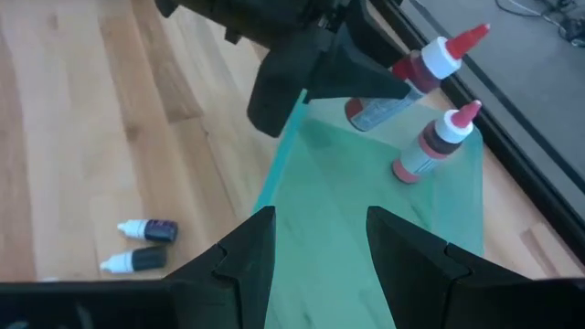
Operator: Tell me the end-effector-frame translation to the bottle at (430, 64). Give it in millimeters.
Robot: 86mm right, 50mm up, 125mm forward
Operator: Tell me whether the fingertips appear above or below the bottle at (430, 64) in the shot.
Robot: below
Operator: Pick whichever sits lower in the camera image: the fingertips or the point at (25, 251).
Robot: the point at (25, 251)
